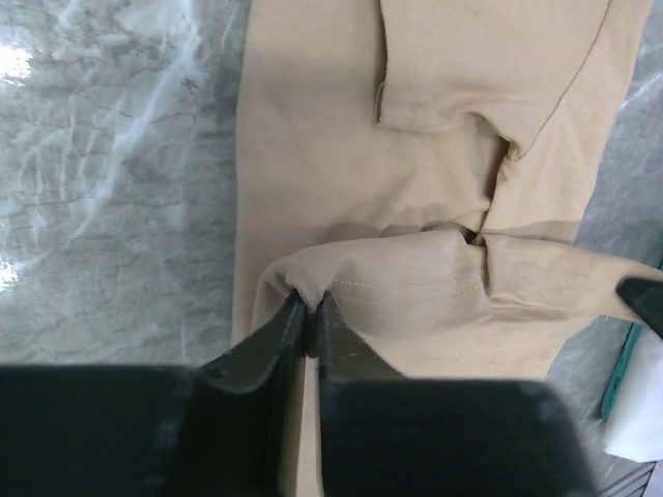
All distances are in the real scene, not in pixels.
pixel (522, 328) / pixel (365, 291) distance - 128 mm
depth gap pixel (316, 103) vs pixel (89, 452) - 142 mm
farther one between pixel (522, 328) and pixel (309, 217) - pixel (522, 328)
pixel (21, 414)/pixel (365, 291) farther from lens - pixel (365, 291)
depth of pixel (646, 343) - 388 mm
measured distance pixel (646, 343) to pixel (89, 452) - 489 mm
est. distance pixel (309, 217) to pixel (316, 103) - 49 mm
